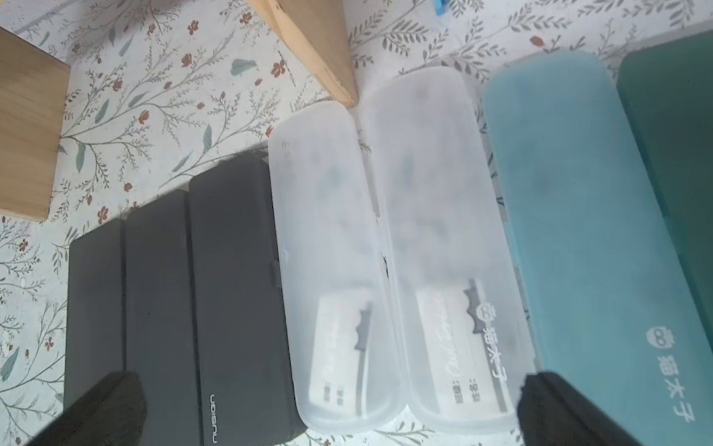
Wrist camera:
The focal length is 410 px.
Is it the case that the spot at pixel 232,267 lies farther from the camera than the spot at pixel 33,298? Format: JSON
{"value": false}
the depth at the spot at pixel 527,248? In centimetres, please. Roughly is fine. Format: JSON
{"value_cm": 26}
Estimate how far the spot at pixel 686,291 lies from the spot at pixel 527,248 in the physical scene. In centimetres, please. Roughly is fine. Format: JSON
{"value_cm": 8}
Where along the depth axis is the spot at pixel 635,307, counting from the camera? In centimetres, please. Roughly is fine. Format: JSON
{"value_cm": 23}
What's the range from the camera to the spot at pixel 686,291? In centimetres, please. Roughly is fine. Format: JSON
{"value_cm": 23}
How much distance separates the camera from the spot at pixel 703,274? In centimetres, please. Roughly is fine. Format: JSON
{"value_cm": 22}
